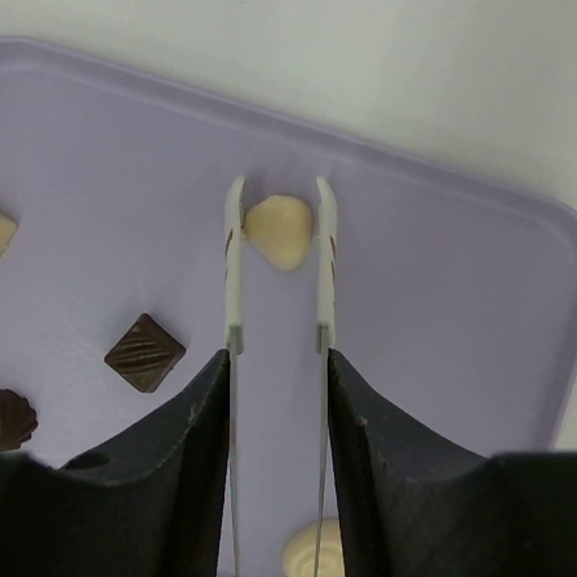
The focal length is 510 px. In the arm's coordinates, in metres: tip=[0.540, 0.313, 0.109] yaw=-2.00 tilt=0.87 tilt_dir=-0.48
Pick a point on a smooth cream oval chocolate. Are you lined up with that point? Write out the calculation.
Smooth cream oval chocolate: at (278, 229)
Going straight down, the gripper lands at: (269, 339)
Offset right in the image ≈ 0.004 m
Offset up in the image ≈ 0.049 m
Image right, in the arm's axes = (cos(yaw), sin(yaw)) = (cos(-2.00), sin(-2.00)) = (-0.416, -0.909)
Image up, in the arm's axes = (-sin(yaw), cos(yaw)) = (0.909, -0.416)
Move = offset right × image right + offset up × image up = 0.004 × (-0.416, -0.909) + 0.049 × (0.909, -0.416) = (0.043, -0.024) m
Goal = tip + move = (0.540, 0.313) + (0.043, -0.024) = (0.583, 0.289) m
Length of the move = √(0.043² + (-0.024)²) = 0.049 m
Lined up (within 0.02 m)? 0.049 ≥ 0.02, so no
